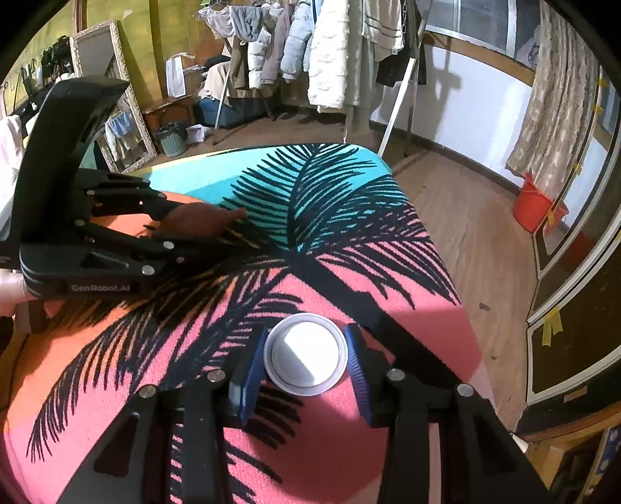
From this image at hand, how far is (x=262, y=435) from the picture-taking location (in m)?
0.099

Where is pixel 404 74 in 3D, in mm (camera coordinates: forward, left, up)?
(774, -465, 923)

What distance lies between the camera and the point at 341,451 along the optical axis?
3.71 inches

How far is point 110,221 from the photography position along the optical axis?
20.9 centimetres

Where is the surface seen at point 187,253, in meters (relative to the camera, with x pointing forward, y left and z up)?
(0.144, 0.079, 0.010)

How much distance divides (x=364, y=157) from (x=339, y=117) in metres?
2.108

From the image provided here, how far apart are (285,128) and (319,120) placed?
0.373m

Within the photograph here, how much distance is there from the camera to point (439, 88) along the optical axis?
113.0 centimetres

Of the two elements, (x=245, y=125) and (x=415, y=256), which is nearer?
(x=415, y=256)

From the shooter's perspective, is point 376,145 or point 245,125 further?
point 245,125

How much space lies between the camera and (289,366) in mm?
115

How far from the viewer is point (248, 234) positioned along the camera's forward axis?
0.614ft

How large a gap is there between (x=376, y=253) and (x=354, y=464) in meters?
0.143

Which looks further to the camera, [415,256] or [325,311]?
[415,256]

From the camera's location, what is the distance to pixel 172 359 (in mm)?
122

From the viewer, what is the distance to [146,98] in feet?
4.442

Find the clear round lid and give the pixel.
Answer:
(305, 353)

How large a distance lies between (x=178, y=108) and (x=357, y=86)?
1.640 metres
